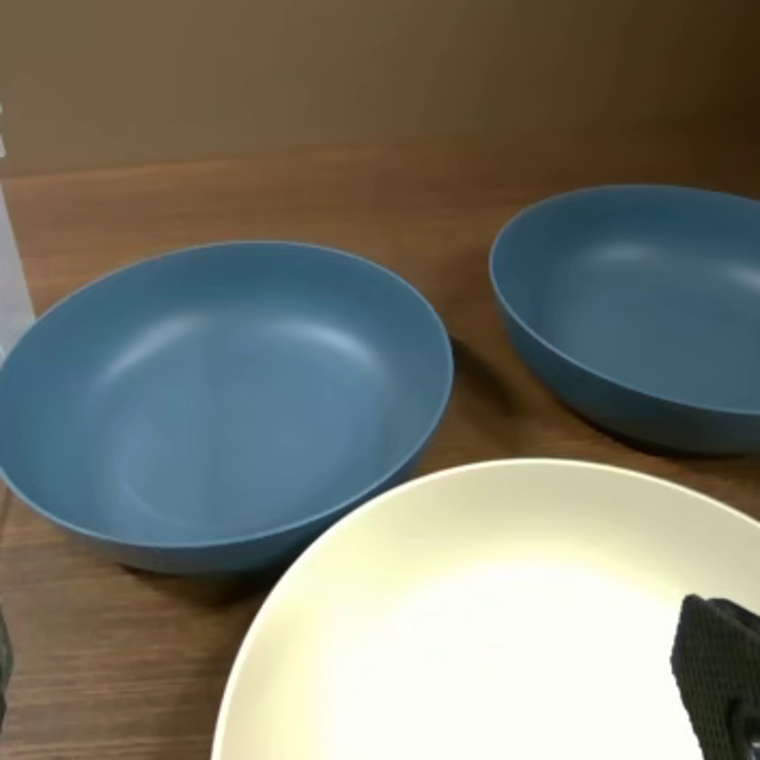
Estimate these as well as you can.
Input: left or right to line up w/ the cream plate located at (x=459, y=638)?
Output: Right
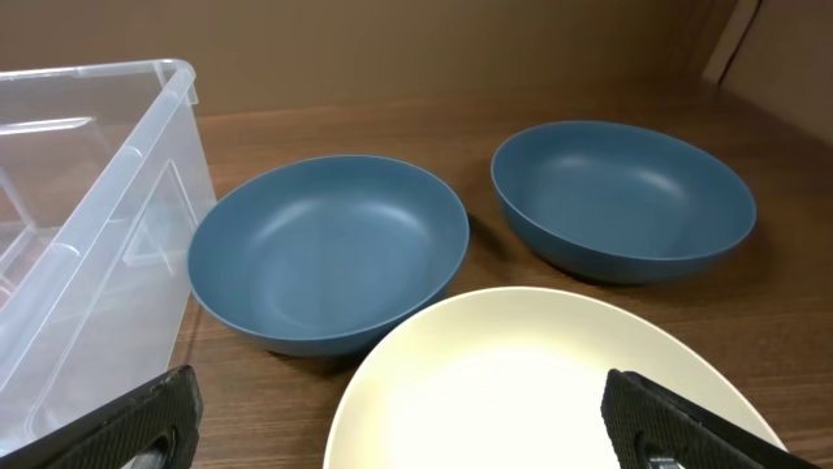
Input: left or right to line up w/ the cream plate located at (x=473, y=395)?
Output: Right
